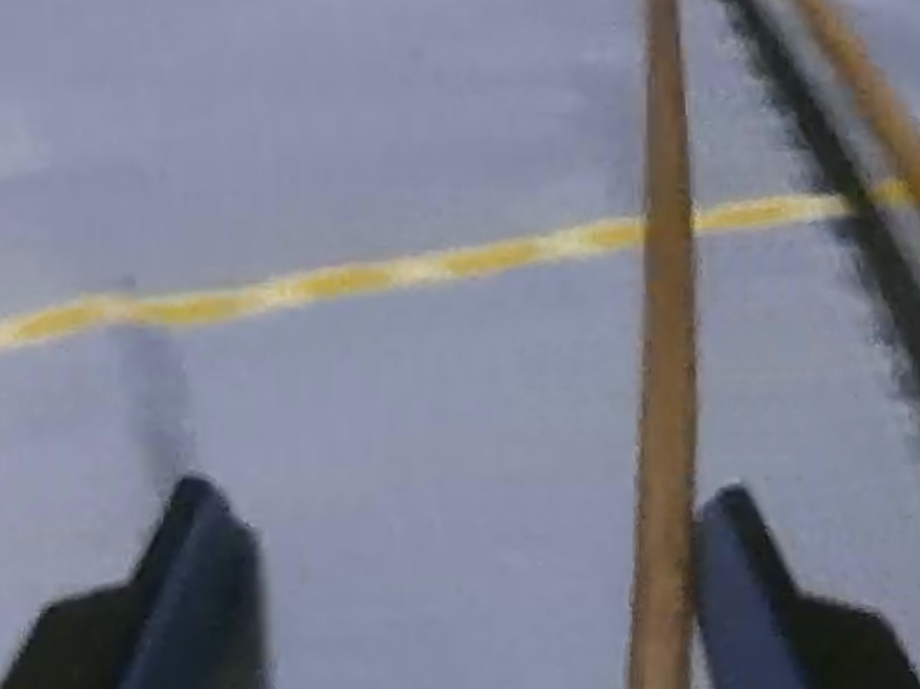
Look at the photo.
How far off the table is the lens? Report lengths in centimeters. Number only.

12.0

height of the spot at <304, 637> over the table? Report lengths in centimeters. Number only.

0.0

